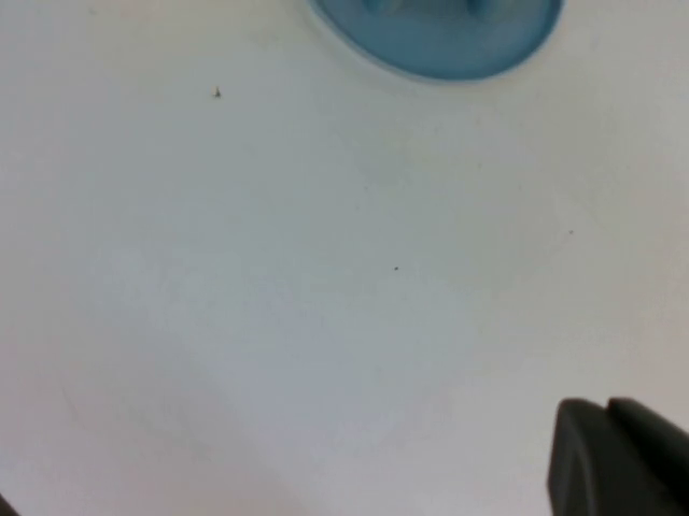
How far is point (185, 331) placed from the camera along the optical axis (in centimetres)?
33.8

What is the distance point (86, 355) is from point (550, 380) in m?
0.258

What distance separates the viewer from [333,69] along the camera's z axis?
15.50 inches

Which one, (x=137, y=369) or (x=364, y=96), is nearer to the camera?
(x=137, y=369)

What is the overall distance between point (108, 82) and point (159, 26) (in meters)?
0.045

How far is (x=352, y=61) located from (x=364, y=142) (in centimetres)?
5.2

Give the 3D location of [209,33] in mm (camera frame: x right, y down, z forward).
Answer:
(-76, -137, 378)

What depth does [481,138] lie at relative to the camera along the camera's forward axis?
0.411 m

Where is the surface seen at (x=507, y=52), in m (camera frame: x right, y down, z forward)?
(0.107, -0.143, 0.426)

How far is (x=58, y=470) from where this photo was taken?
310 millimetres

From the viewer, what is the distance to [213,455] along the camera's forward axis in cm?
32.9

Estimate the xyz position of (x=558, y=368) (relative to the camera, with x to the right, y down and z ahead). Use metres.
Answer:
(0.128, 0.057, 0.391)

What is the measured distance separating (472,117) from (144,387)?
0.252 metres

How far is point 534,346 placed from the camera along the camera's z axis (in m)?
0.390

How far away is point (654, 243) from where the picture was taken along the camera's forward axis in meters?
0.429

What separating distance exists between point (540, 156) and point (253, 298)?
0.207 metres

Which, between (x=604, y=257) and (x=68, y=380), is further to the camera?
(x=604, y=257)

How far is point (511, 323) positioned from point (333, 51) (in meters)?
0.196

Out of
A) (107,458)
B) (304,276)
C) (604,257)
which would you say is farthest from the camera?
(604,257)

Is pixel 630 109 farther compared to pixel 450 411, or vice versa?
pixel 630 109

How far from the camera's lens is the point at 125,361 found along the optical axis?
32.7 cm

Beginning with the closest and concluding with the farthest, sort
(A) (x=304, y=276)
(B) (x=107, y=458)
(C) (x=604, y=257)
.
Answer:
(B) (x=107, y=458)
(A) (x=304, y=276)
(C) (x=604, y=257)

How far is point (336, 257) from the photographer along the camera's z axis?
0.369m
